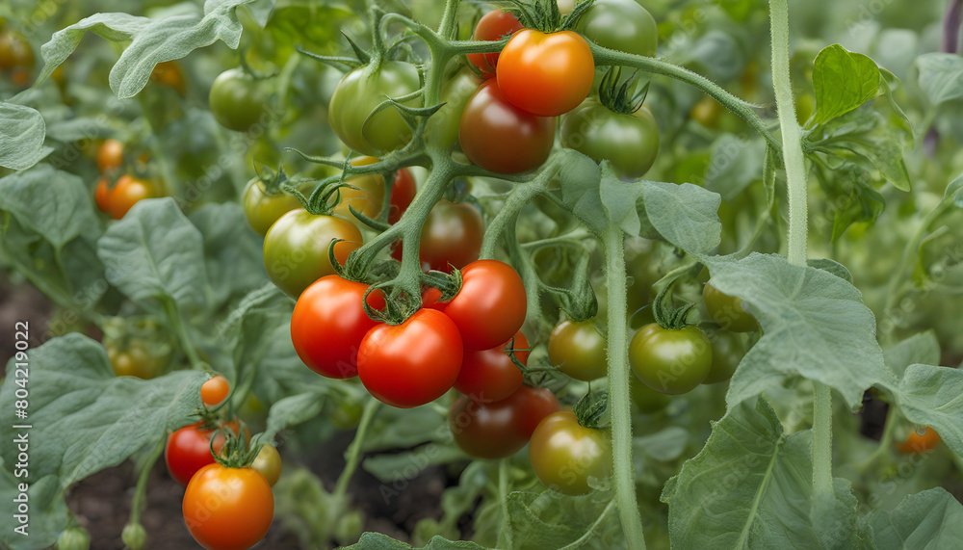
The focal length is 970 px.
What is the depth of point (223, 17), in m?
0.433
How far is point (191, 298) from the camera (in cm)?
59.4
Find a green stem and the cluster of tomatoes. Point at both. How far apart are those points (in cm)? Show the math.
Green stem: at (688, 79), depth ≈ 43.7 cm
Cluster of tomatoes: at (119, 182), depth ≈ 68.7 cm
Offset in the image plane ≈ 34.9 cm
Depth offset = 68.7 - 43.7 = 25.0 cm
Distance = √(offset in the image plane² + depth offset²) = √(34.9² + 25.0²) = 42.9 cm
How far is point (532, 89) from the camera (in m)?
0.402
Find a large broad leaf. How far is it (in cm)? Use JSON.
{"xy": [802, 328], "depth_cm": 36.5}
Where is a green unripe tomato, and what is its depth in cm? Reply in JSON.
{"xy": [613, 137], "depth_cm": 44.7}
